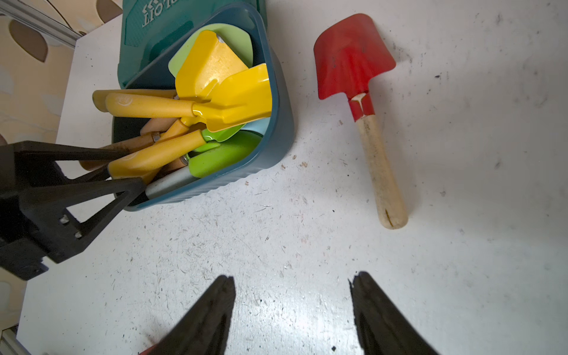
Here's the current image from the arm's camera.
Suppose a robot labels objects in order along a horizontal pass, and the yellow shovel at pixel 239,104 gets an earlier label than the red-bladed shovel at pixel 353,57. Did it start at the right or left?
Left
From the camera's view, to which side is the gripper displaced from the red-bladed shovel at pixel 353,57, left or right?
Left
